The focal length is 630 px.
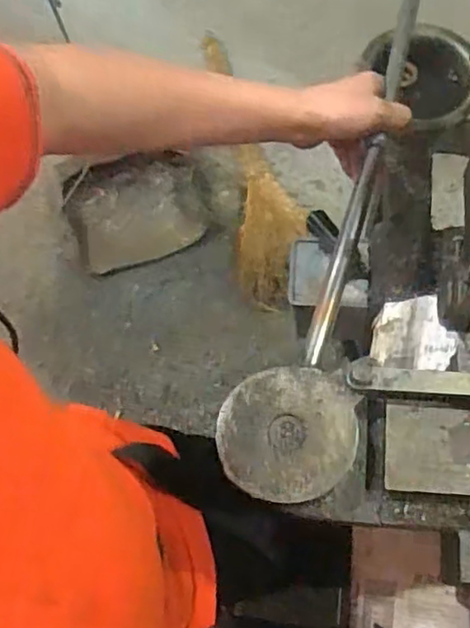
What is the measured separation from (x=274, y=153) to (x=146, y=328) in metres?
0.558

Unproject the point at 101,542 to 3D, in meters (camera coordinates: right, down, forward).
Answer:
(-0.079, 0.135, 0.364)

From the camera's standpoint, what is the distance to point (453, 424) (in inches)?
17.33

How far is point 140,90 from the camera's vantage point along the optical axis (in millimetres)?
476

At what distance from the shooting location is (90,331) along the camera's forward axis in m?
1.466

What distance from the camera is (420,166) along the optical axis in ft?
2.433

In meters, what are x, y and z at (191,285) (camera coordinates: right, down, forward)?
(-0.096, -0.061, 1.498)

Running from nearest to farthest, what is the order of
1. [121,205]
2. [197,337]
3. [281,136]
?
1. [281,136]
2. [197,337]
3. [121,205]

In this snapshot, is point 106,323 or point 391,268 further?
point 106,323

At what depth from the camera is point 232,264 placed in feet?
4.968

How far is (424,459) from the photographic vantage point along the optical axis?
0.430 metres

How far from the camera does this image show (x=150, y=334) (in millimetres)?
1459

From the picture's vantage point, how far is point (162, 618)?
449mm

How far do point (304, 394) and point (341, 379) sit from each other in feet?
0.096

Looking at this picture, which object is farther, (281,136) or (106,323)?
(106,323)

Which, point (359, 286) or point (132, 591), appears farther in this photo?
point (359, 286)

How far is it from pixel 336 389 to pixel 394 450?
6.1 cm

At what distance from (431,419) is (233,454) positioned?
0.147 m

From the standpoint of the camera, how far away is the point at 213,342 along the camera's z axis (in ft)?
4.695

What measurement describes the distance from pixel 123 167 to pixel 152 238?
0.195 metres

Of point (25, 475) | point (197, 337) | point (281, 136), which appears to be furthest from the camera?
point (197, 337)

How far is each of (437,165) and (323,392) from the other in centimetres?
39.7

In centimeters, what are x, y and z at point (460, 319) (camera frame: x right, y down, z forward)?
(19.6, 0.5, 53.1)
